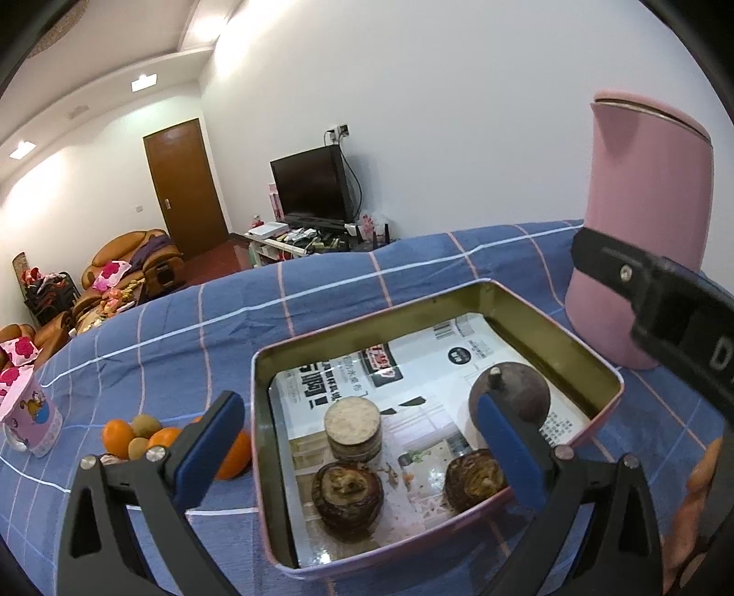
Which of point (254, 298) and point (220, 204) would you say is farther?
point (220, 204)

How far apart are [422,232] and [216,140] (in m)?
3.37

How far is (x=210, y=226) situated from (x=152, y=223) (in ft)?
3.05

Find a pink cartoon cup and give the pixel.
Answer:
[33, 416]

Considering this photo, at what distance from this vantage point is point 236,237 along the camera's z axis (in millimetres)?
3872

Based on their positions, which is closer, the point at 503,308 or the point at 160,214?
the point at 503,308

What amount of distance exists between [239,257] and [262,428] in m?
3.43

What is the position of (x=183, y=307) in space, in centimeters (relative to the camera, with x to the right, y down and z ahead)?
(-18.2, -0.7, 25.2)

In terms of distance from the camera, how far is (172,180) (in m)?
3.03

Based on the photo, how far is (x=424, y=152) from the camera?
105.3cm

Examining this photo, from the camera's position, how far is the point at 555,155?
2.101 feet

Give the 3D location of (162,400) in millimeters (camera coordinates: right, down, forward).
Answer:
(-189, 84, 214)

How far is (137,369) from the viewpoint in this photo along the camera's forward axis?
0.23m

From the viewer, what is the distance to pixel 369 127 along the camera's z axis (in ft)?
3.92

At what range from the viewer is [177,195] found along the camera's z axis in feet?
10.37

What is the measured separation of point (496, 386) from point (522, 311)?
0.302 feet

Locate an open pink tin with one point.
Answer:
[610, 389]

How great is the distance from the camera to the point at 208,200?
11.562ft

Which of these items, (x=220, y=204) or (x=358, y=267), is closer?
(x=358, y=267)

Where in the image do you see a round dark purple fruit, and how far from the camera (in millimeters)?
[519, 394], 122 millimeters
